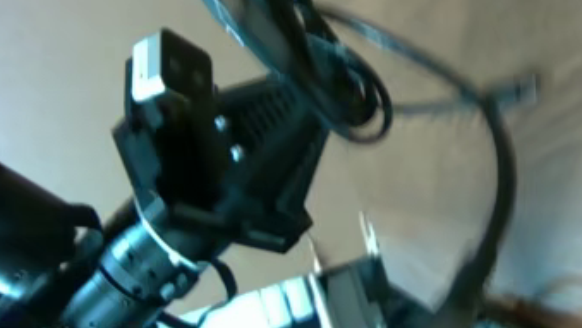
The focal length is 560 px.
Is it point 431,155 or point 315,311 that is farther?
point 315,311

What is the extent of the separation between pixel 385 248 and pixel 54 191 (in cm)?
53.6

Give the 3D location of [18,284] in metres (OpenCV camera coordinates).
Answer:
(-0.128, 0.057, 0.285)

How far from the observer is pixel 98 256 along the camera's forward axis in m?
0.296

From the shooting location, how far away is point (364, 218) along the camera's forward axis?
99.3 cm

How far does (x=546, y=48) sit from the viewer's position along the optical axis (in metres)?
0.319

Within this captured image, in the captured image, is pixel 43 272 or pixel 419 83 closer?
pixel 43 272

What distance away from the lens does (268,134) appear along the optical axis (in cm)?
26.7

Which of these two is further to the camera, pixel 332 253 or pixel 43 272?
pixel 332 253

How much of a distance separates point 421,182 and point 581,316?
0.271 metres

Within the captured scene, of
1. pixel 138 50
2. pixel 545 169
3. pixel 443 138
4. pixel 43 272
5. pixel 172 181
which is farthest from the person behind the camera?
pixel 443 138

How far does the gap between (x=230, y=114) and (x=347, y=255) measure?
76.1 cm

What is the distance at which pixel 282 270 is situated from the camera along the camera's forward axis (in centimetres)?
98.7

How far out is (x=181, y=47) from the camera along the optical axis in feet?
1.114

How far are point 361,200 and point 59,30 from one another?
562 millimetres

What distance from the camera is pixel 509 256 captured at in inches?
18.10

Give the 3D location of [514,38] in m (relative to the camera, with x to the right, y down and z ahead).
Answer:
(0.148, -0.083, 0.352)

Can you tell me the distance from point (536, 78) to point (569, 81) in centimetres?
3.3

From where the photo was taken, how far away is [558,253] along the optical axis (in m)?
0.378

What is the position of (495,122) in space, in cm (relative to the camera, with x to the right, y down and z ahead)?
(15.6, -3.1, 40.8)

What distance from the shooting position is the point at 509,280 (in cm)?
47.5

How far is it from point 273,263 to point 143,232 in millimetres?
716

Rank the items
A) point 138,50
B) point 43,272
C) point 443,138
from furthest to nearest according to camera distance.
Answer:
point 443,138 > point 138,50 > point 43,272
